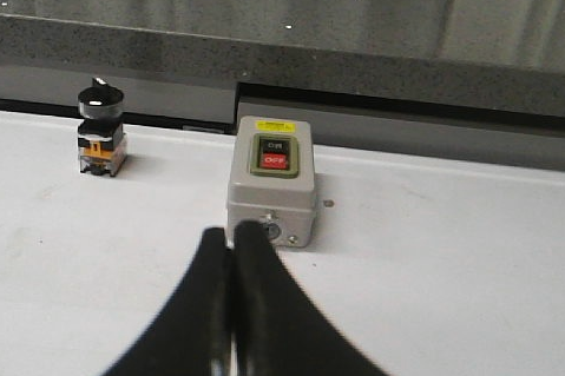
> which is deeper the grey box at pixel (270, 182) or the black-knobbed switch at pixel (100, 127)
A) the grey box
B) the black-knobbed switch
B)
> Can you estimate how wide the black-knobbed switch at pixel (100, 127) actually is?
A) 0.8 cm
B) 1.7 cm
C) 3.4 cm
C)
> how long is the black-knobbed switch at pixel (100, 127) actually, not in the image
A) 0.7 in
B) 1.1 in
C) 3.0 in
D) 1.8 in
C)
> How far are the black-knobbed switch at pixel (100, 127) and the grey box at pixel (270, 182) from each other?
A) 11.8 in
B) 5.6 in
B)
